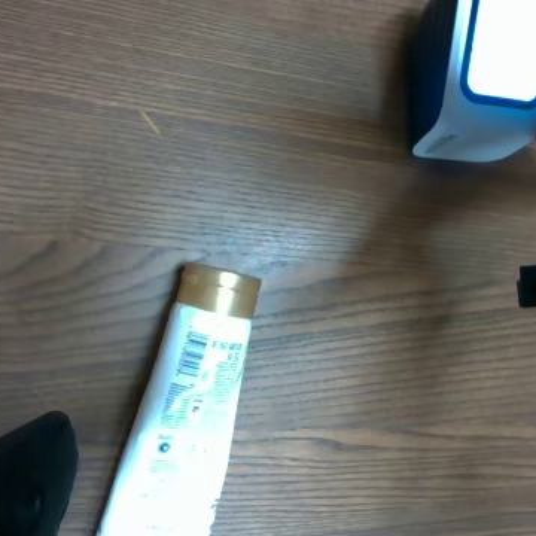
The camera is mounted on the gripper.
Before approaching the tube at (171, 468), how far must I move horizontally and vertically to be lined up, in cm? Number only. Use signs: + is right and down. (-9.0, 15.8)
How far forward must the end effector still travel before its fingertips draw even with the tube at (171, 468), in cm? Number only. 13.3
